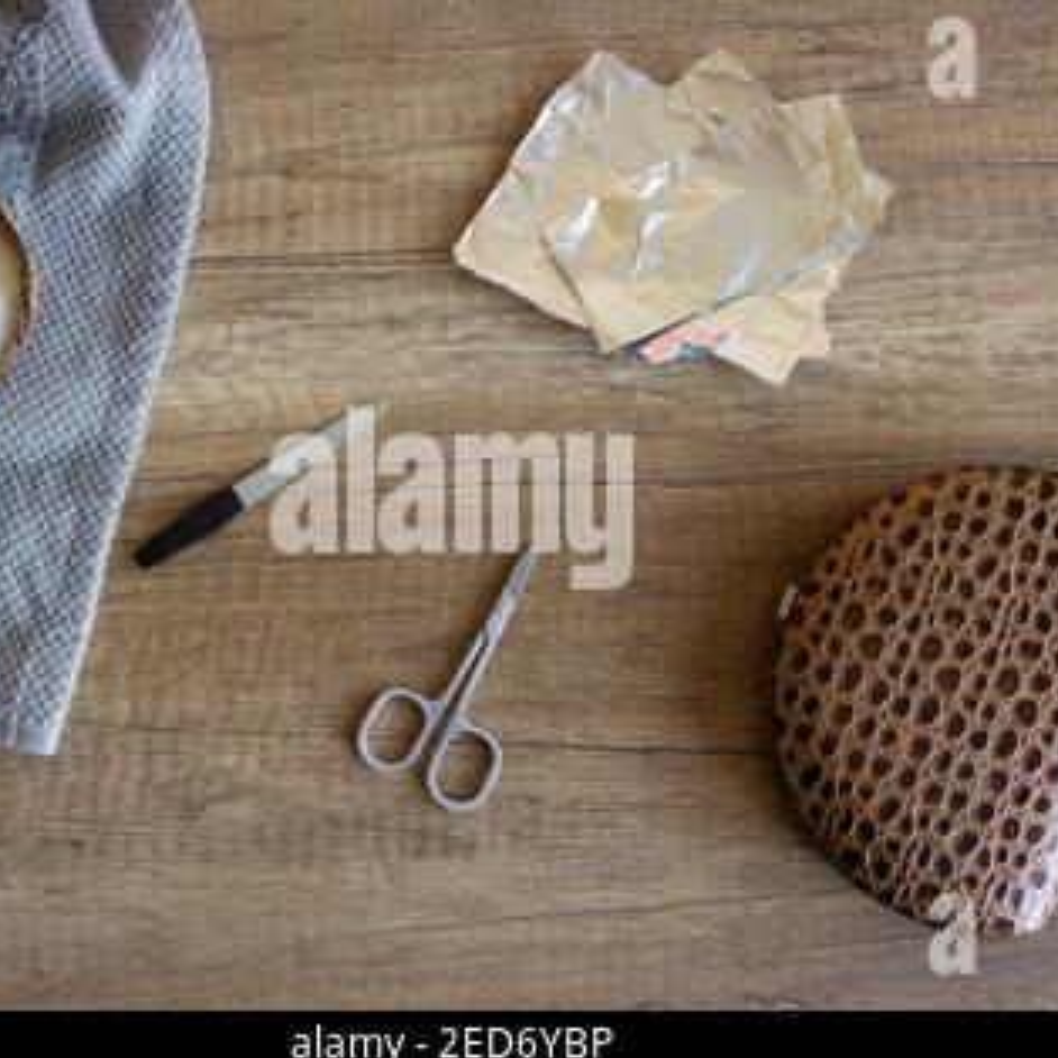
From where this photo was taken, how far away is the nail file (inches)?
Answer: 37.4 in
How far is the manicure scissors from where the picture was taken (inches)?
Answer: 37.4 in
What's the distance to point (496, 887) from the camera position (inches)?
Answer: 37.6 in
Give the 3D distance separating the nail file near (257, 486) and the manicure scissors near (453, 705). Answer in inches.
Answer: 4.1 in
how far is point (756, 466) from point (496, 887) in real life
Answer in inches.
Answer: 7.0 in
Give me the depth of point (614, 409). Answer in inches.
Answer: 38.0 in
